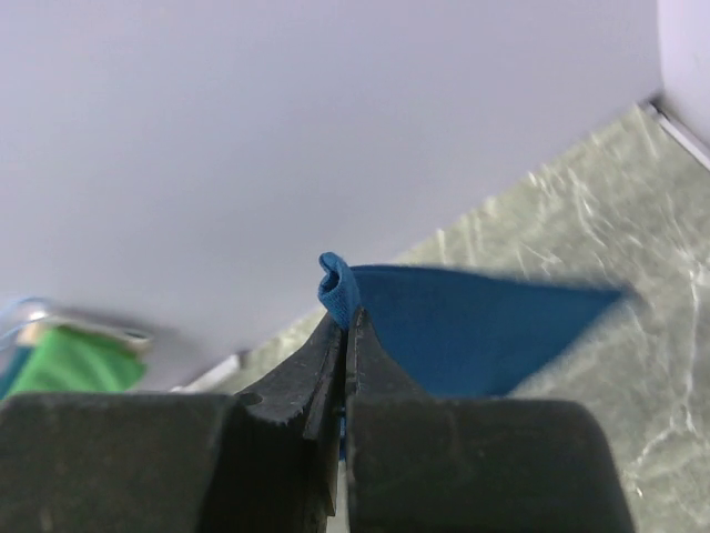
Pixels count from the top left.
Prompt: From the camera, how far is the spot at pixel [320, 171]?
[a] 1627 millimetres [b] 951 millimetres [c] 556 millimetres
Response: c

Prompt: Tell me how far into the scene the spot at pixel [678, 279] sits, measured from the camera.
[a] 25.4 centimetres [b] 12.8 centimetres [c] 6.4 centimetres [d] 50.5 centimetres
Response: d

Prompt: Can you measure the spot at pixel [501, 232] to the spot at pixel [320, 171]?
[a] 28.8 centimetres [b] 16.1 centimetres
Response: a

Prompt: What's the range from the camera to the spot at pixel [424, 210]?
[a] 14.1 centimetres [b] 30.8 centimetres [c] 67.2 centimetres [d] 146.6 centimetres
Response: c

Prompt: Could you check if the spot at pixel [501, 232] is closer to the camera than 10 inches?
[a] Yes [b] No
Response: b

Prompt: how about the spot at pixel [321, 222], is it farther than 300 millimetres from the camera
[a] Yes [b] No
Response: a

